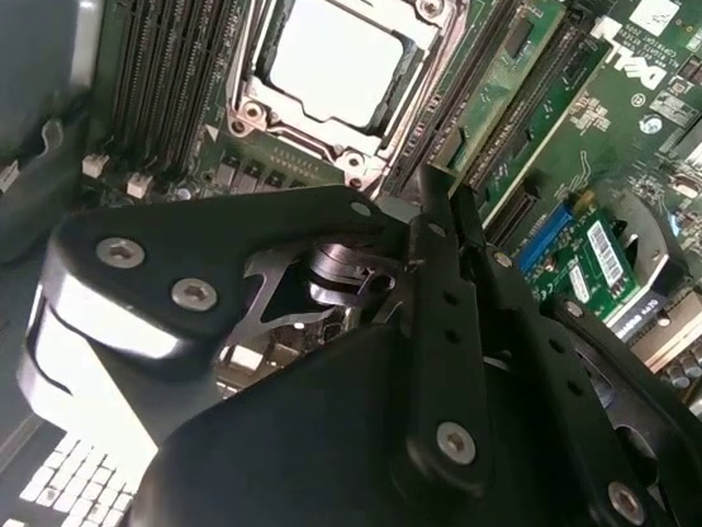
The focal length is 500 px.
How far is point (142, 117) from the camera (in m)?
0.217
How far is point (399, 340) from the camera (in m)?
0.090
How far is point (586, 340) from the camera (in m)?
0.113
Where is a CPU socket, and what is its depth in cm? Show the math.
Position in the image: (336, 50)
Opposite edges: (246, 28), (435, 83)
Apparent size = √((435 − 246)² + (83 − 28)²) = 197 px
Real size ≈ 7.6 cm
Distance from the camera = focal length × real size / apparent size = 500 × 7.6 / 197 = 19.3 cm
